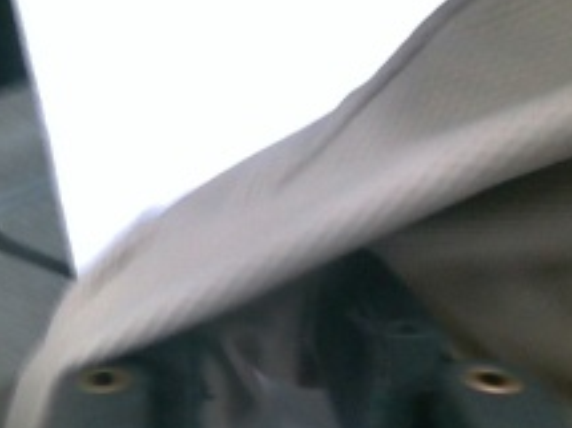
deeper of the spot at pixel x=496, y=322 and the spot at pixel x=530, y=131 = the spot at pixel x=496, y=322
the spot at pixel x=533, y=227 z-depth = 0.103 meters
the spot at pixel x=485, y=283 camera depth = 0.108 meters
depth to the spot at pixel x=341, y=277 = 0.093 meters
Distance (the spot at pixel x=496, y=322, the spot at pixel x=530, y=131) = 0.046 meters
